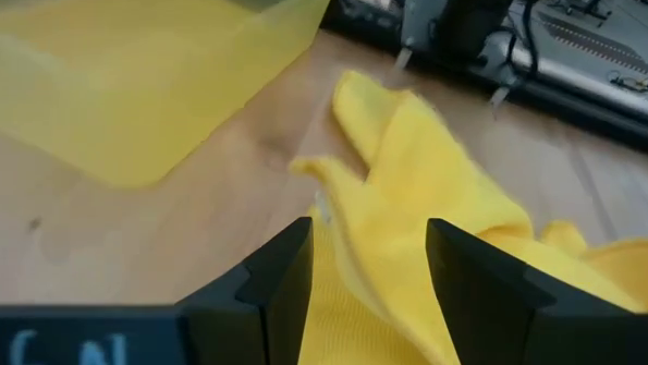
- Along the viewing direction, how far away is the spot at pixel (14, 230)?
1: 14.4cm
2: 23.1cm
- 1
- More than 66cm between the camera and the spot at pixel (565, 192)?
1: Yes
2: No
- 2
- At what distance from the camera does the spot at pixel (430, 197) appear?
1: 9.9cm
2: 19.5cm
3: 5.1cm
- 2
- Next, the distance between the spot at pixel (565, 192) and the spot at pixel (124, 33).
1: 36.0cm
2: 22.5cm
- 1
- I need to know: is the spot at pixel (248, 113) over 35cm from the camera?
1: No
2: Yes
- 1
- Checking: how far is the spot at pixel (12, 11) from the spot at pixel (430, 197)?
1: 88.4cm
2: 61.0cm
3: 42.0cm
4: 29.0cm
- 4
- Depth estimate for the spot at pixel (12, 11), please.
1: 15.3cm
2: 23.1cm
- 2
